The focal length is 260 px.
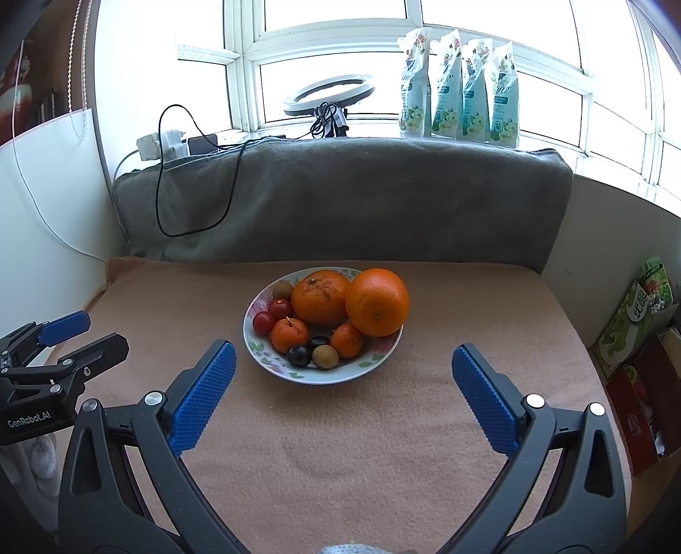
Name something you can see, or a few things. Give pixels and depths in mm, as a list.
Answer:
- floral plate (375, 362): 232 mm
- peach-covered counter (340, 447): 186 mm

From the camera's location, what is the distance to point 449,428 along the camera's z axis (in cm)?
18.9

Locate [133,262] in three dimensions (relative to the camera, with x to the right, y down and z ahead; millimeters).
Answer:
(-434, -15, 417)

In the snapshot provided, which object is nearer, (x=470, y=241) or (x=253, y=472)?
(x=253, y=472)

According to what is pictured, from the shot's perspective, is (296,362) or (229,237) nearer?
(296,362)

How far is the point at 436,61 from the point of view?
0.366 meters

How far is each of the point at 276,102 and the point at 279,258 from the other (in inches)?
36.14

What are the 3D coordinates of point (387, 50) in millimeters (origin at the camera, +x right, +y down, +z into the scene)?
(178, -856, 753)

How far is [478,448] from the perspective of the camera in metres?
0.165

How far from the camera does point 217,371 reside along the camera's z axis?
89 millimetres

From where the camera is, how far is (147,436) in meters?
0.047

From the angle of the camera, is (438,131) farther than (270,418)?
Yes

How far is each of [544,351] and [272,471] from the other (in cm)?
31.8

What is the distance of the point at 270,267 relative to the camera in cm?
40.4

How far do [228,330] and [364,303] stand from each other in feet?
0.626

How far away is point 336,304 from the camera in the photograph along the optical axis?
0.273 meters

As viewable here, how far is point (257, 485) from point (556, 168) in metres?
0.506

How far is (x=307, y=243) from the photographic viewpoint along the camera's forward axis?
37.7 centimetres
